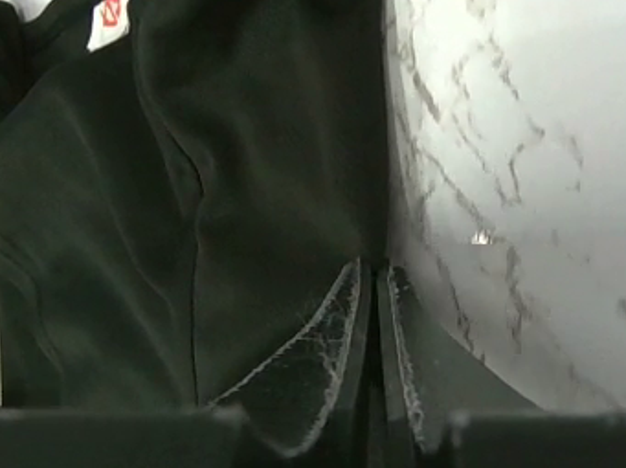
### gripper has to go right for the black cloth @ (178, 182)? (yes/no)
no

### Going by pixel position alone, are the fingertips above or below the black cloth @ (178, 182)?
below

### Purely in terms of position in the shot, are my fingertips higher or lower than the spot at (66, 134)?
lower

